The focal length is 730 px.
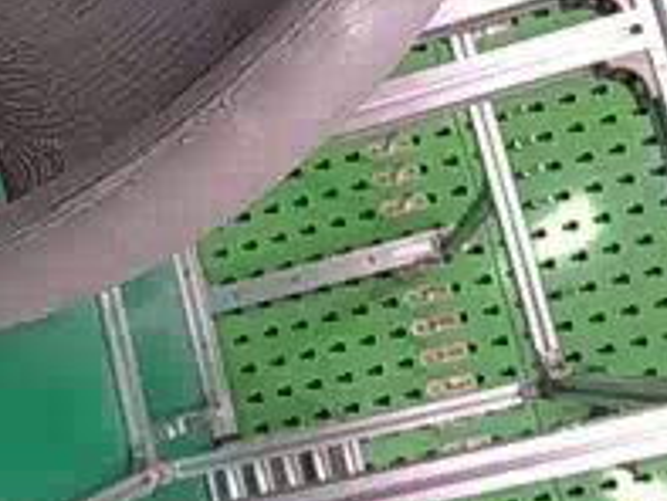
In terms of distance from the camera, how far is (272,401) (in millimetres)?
1185

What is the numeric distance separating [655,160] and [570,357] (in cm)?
33.3

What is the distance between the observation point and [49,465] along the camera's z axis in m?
0.537

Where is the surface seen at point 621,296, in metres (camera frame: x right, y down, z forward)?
(0.439, 0.074, 1.201)

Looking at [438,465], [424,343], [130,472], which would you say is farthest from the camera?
[424,343]

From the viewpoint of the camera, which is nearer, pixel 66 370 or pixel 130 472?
pixel 66 370

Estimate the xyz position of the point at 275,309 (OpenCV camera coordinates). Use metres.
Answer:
(-0.098, 0.099, 1.209)

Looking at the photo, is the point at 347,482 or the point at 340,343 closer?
the point at 347,482

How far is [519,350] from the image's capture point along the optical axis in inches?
46.87

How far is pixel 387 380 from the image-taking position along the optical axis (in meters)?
1.187

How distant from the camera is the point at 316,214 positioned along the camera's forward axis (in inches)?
48.53

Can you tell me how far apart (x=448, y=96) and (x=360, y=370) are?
2.788 feet

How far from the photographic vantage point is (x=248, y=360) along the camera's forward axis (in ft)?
3.924

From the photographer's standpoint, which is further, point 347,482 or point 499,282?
point 499,282

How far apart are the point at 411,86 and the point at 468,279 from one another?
2.786 feet

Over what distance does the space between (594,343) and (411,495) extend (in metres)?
0.901

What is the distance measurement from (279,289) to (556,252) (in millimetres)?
440

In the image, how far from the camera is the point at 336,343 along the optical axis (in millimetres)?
1199

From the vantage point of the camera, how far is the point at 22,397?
527mm

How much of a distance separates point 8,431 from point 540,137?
987mm

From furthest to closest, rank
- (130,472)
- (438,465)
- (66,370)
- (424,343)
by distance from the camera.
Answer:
(424,343) → (130,472) → (66,370) → (438,465)

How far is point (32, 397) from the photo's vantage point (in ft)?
1.787

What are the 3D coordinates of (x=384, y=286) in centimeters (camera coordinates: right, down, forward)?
(7.8, 6.0, 121.1)
